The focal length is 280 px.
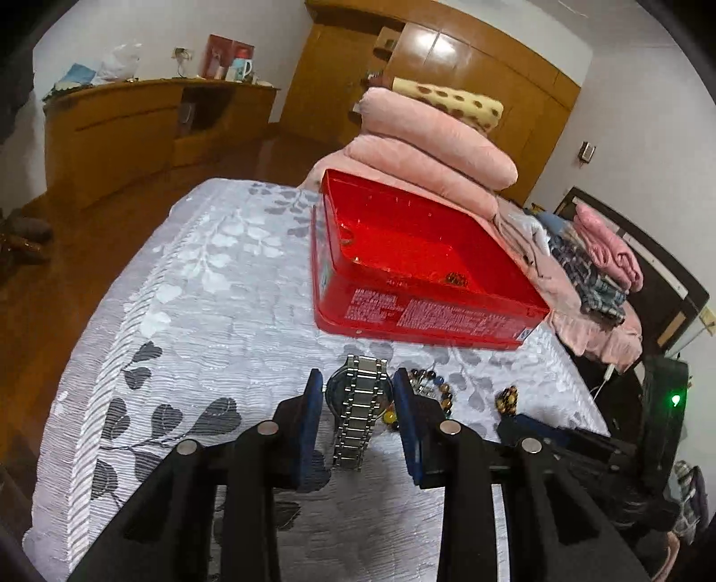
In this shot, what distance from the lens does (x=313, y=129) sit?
320.4 centimetres

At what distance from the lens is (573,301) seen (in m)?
0.853

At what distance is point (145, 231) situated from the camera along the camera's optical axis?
0.898 meters

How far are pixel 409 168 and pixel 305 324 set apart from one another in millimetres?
865

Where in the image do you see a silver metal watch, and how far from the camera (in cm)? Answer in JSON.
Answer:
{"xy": [360, 403], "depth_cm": 12.2}

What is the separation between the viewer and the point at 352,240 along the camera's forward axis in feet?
1.093

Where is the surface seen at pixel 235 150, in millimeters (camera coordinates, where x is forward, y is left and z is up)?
(1940, 1063, 1345)

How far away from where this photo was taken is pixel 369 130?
2.897 feet

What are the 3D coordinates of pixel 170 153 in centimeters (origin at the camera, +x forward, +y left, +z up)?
(121.7, 116.3, 94.0)

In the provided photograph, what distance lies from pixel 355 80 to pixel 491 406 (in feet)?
12.750

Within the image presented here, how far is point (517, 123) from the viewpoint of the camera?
235.1 centimetres

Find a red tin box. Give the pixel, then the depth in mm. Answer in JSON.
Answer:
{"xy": [403, 309], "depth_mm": 204}

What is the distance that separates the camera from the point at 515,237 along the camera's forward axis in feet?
2.895

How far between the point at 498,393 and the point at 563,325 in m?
0.984

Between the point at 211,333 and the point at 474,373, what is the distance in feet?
0.736

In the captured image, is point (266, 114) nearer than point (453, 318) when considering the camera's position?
No

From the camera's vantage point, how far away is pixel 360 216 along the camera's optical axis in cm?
38.3

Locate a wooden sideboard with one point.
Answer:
[134, 130]

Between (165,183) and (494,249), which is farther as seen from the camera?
(165,183)

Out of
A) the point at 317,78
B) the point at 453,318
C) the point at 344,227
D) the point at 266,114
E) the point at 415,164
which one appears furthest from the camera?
the point at 317,78
